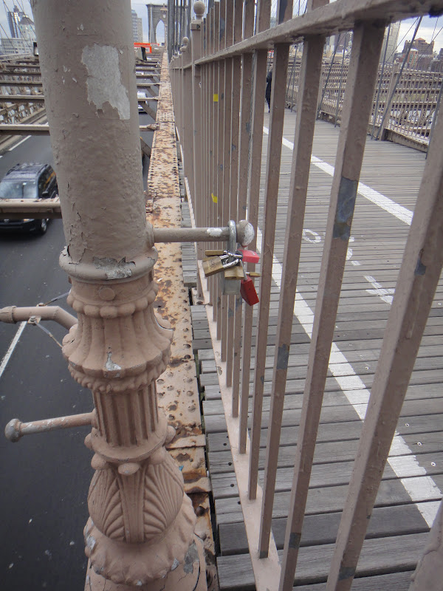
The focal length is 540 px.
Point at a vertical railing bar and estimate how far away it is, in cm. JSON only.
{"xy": [196, 131], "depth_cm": 216.5}
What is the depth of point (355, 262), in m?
2.85
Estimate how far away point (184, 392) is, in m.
1.65
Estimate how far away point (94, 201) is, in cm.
82.2
